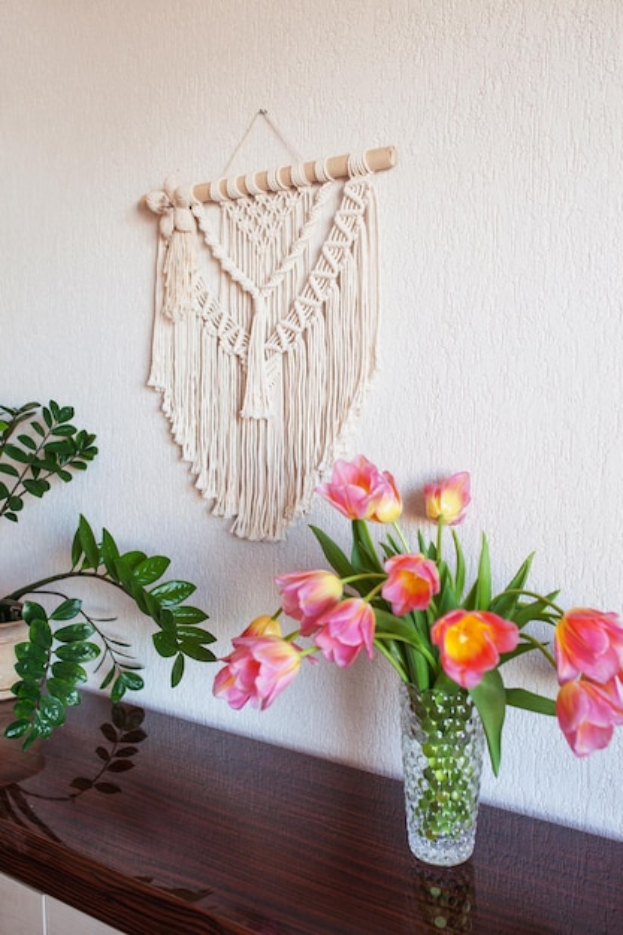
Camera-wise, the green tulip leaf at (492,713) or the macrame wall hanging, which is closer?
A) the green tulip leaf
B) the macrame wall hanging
A)

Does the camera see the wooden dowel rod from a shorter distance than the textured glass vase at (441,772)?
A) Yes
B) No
B)

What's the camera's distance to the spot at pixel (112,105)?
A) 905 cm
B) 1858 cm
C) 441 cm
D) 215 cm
D)

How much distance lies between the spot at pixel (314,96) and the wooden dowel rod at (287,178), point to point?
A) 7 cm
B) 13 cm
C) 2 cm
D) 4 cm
B)

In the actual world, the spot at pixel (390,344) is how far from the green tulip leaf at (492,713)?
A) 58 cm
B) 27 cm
A)

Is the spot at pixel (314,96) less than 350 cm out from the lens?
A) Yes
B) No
A)

